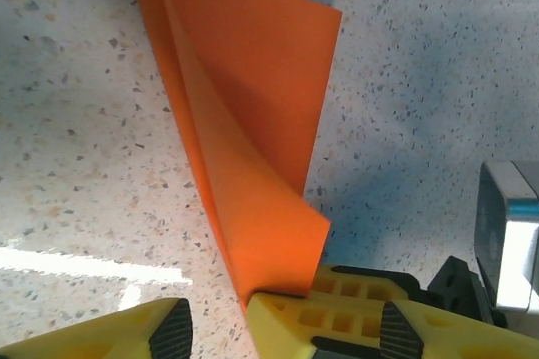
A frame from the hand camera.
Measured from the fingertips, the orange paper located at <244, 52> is 93 mm away.
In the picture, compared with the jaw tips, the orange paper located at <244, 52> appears higher.
